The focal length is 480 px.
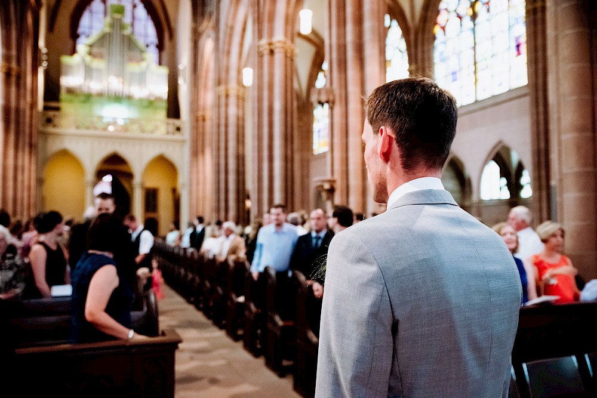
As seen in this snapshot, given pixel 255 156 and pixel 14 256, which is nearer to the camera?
pixel 14 256

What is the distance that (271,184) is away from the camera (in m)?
13.2

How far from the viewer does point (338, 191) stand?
8.88m

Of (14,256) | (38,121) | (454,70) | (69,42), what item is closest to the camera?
(14,256)

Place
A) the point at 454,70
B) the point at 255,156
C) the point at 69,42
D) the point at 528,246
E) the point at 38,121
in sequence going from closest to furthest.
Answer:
the point at 528,246
the point at 255,156
the point at 454,70
the point at 38,121
the point at 69,42

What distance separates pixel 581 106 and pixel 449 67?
11.7m

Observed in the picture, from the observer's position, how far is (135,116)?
79.3ft

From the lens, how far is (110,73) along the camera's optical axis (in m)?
24.0

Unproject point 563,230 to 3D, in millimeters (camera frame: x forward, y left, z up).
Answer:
(4098, -2237, -267)

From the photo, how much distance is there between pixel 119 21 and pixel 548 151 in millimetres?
20997

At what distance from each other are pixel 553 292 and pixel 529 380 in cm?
183

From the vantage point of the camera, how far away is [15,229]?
8070mm

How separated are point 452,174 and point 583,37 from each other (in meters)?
13.0

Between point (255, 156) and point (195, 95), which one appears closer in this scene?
point (255, 156)

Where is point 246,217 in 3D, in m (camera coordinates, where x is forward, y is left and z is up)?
(23.69, 2.52, -0.90)

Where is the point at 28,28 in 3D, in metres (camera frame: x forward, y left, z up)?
(19.30, 10.75, 6.77)

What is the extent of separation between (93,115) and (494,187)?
17815 mm

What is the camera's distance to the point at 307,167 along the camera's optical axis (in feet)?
77.9

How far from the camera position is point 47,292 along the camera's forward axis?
15.1 feet

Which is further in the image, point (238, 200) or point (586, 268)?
point (238, 200)

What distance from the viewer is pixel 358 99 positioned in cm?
887

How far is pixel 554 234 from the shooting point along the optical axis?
4129 millimetres

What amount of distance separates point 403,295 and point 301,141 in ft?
76.0
